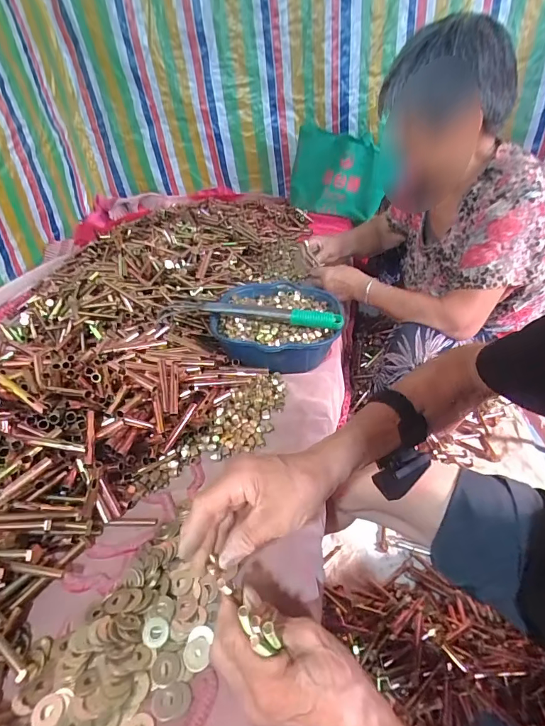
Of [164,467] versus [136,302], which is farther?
[136,302]

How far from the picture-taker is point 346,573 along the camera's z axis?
861 mm

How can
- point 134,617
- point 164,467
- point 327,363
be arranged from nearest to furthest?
point 134,617, point 164,467, point 327,363

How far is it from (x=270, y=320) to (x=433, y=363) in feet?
1.013

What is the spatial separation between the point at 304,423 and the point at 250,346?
150 mm

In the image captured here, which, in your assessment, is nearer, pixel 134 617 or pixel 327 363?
pixel 134 617

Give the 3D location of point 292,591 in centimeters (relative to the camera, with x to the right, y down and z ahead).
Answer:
(2.1, 23.3, 40.7)

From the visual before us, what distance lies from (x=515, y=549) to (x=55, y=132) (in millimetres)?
1566

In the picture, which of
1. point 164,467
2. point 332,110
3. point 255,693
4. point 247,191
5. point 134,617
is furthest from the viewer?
point 247,191

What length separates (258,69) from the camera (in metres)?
1.348

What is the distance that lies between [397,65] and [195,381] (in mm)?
643

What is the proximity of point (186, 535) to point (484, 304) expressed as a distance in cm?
66.5

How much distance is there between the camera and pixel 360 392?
3.865 ft

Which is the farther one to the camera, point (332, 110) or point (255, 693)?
point (332, 110)

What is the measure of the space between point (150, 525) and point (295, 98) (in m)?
1.396

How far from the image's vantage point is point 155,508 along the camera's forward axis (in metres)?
0.501

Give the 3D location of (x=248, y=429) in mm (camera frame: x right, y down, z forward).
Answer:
(-36, 97, 586)

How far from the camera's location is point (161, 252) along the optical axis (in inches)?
35.29

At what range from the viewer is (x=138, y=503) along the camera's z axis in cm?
50.5

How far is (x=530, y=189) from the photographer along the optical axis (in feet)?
2.199

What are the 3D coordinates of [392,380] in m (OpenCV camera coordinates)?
(0.229, 0.033, 0.768)

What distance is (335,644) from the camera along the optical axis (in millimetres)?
322

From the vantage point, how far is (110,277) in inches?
34.93
